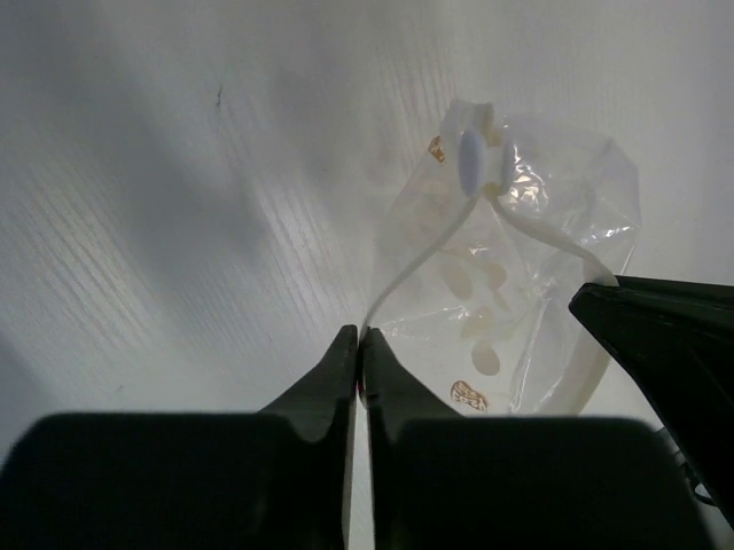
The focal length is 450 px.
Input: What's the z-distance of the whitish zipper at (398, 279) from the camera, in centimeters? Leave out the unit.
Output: 22.0
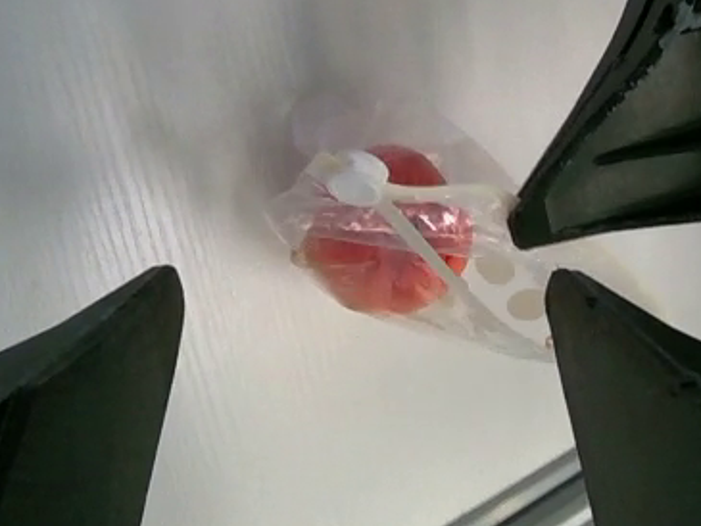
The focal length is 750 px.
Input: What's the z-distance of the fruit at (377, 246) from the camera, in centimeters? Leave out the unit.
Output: 26.0
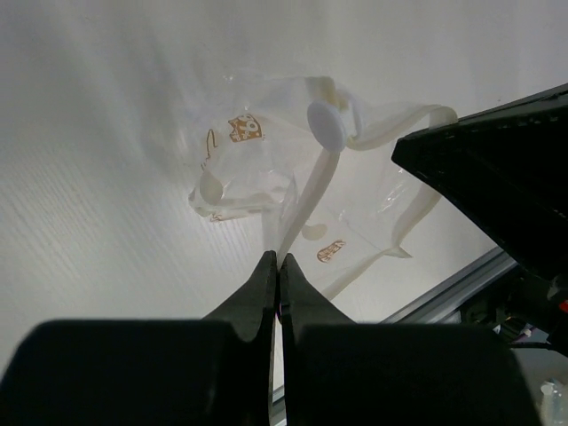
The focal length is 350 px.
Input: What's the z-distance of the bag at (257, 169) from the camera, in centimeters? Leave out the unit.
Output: 28.1
